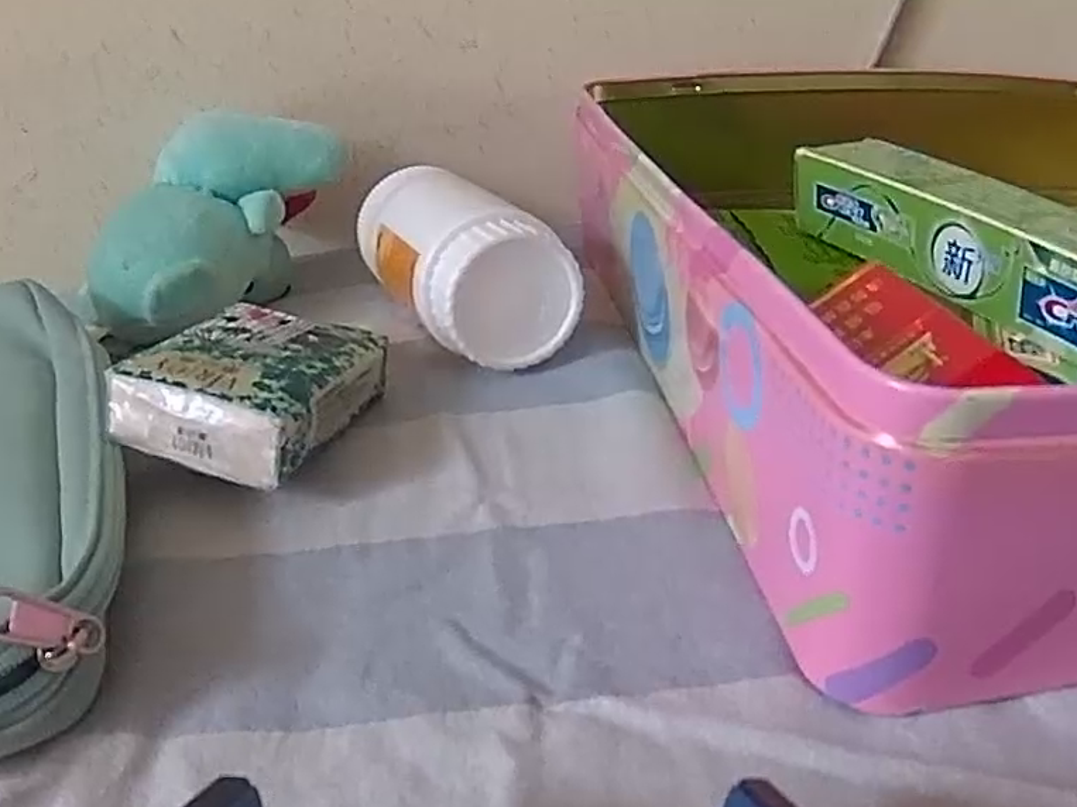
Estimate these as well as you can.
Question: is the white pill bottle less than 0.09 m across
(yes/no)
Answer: yes

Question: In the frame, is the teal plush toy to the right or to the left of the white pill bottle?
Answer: left

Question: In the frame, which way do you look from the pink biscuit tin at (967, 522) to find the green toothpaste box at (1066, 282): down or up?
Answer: up

